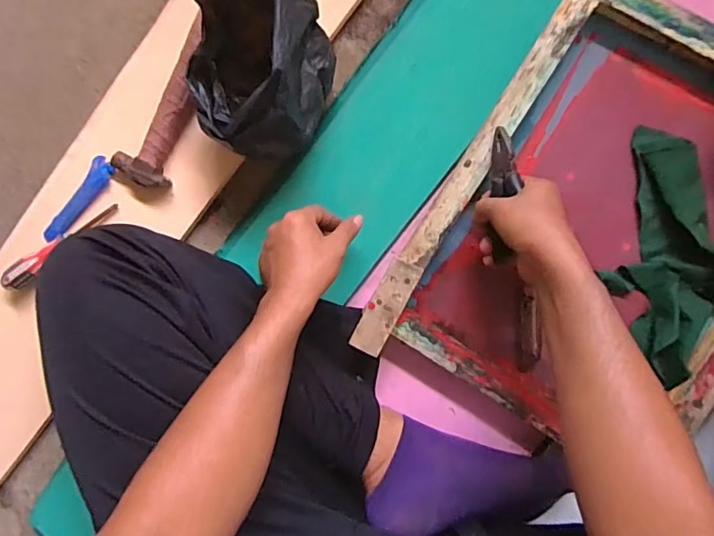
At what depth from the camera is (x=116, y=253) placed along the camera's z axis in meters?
0.522

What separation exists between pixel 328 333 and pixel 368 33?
37.1cm

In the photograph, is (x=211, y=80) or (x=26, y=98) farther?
(x=26, y=98)

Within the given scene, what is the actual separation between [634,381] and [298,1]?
0.455 metres

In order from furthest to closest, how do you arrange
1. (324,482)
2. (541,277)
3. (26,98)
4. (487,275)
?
1. (26,98)
2. (487,275)
3. (324,482)
4. (541,277)

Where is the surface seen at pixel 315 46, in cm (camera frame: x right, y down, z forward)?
(-4.6, -24.7, 55.9)

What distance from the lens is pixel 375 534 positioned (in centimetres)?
52.9

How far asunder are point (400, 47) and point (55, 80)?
461 mm

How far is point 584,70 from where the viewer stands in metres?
0.585

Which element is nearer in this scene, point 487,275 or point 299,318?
point 299,318

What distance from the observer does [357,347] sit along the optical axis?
59.2cm

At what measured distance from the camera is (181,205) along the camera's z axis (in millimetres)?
653

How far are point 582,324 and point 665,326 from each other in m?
0.192

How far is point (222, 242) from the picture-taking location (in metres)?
0.669

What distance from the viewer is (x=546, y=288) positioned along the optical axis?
1.563 ft

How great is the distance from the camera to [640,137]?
22.88 inches

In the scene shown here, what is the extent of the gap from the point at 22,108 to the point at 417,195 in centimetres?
54.6

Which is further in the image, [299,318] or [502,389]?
[502,389]

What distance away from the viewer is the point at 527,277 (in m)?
0.497

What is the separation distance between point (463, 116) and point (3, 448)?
737mm

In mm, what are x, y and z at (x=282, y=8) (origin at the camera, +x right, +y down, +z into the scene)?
(-73, -254, 489)

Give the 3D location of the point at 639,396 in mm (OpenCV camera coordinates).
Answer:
(214, 97, 409)

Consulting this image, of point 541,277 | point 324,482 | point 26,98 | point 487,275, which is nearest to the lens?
point 541,277
